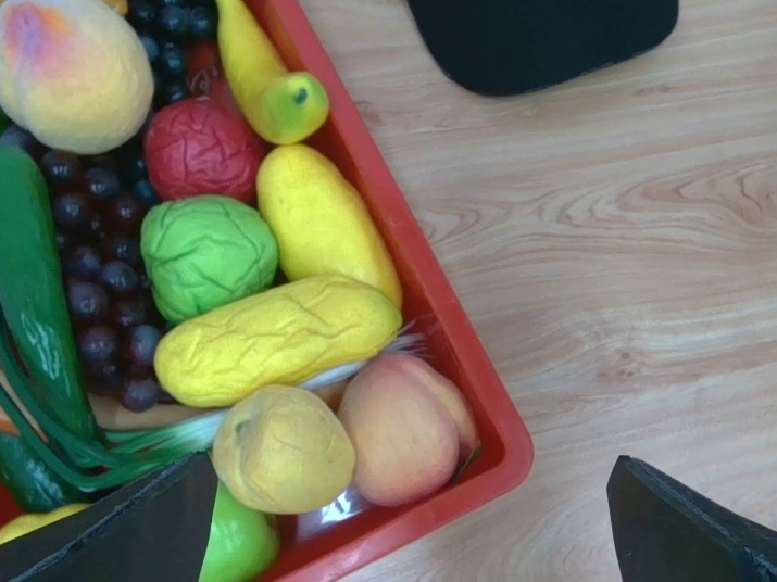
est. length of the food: 11.8 centimeters
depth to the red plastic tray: 34.3 centimeters
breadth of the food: 4.8 centimeters
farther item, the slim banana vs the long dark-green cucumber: The slim banana
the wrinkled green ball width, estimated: 6.4 centimeters
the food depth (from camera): 33.4 centimeters
